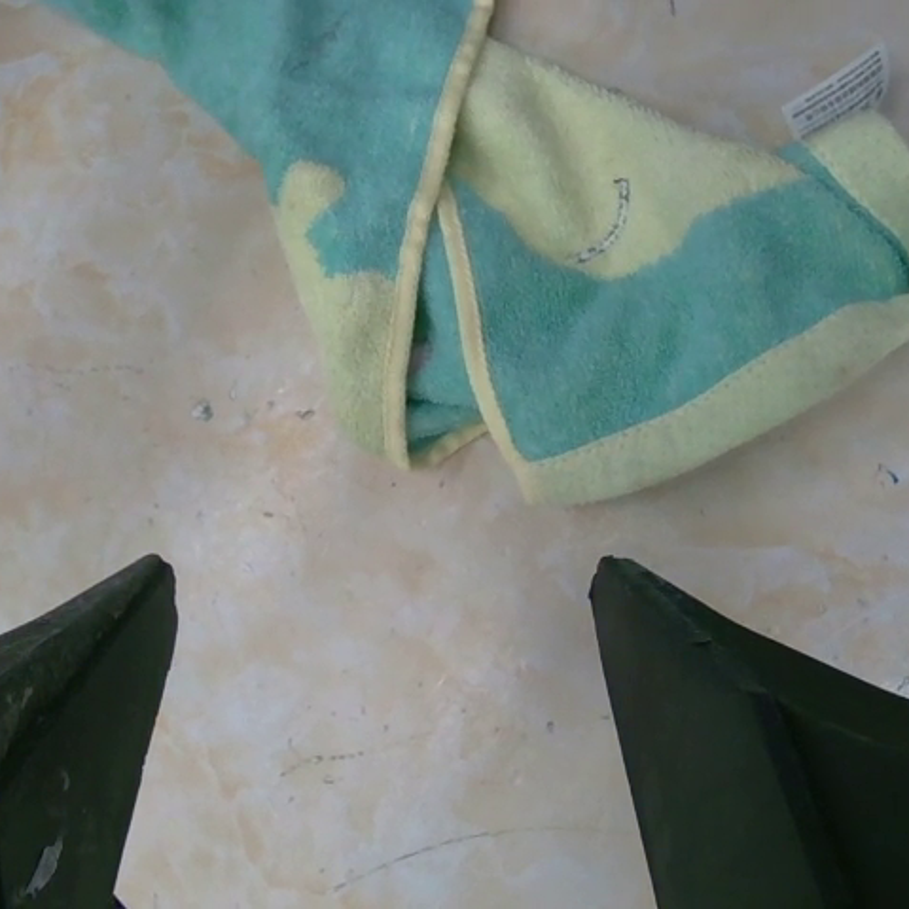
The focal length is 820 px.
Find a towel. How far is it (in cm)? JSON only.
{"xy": [597, 283], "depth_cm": 23.7}
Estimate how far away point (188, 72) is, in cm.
30.2
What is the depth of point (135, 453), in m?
0.31
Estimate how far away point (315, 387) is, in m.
0.29
